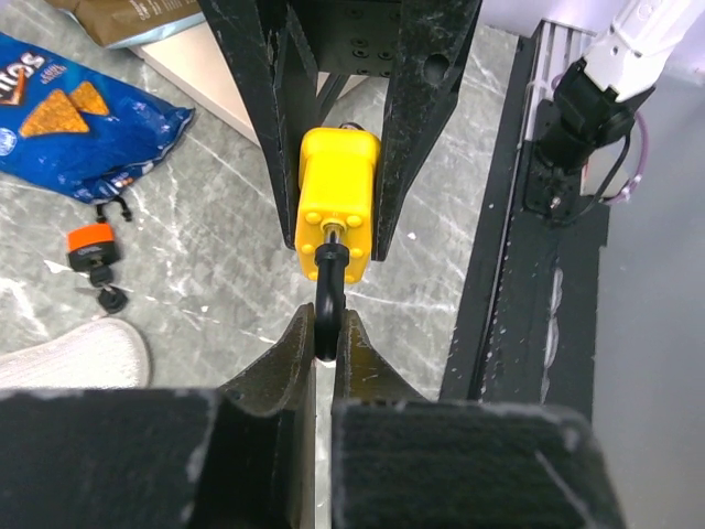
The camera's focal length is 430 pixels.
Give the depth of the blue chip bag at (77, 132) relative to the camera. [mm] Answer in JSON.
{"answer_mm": 468}
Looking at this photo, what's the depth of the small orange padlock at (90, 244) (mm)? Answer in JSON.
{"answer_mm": 435}
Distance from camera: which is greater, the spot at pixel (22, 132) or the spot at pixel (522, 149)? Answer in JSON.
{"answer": "spot at pixel (522, 149)"}
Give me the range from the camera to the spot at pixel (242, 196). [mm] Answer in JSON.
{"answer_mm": 504}
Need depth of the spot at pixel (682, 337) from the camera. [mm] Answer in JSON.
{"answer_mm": 487}
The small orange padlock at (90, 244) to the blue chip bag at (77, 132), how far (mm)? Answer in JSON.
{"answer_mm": 133}
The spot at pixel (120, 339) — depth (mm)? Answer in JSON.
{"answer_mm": 406}
